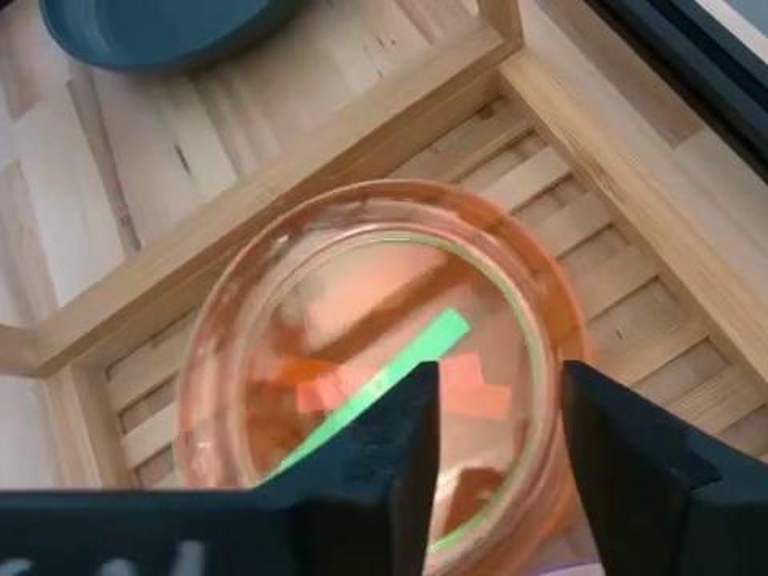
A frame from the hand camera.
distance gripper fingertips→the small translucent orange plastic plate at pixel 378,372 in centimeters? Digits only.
10.3
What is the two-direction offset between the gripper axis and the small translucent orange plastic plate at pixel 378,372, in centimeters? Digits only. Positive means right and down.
(-4.1, 4.5)
